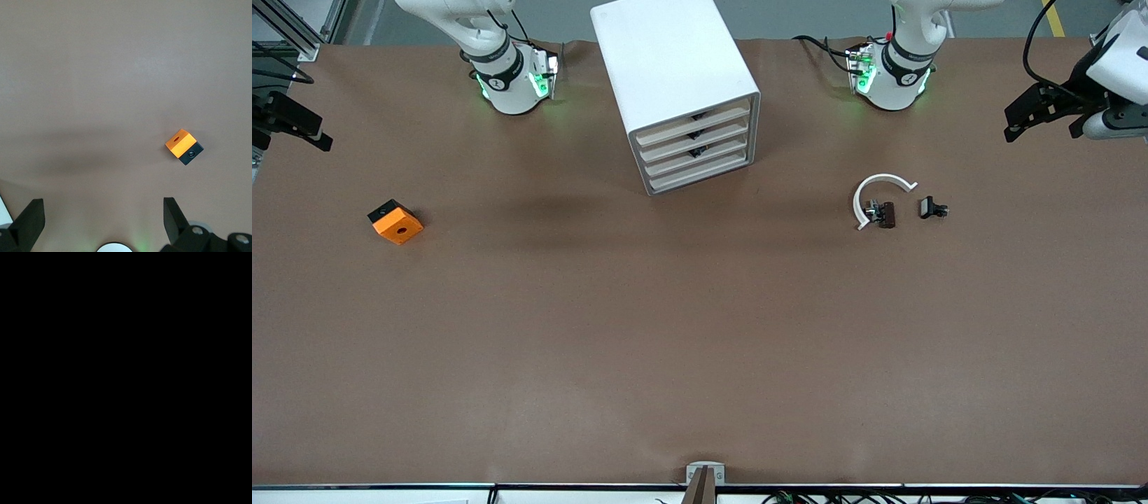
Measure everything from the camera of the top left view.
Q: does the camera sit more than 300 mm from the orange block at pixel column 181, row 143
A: yes
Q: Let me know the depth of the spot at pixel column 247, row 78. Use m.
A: ~0.620 m
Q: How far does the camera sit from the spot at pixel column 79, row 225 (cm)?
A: ~69.6 cm
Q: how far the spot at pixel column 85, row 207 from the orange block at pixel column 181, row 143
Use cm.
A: ~38.8 cm
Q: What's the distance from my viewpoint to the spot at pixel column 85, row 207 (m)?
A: ~0.685 m
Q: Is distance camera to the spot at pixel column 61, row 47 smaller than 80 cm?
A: yes
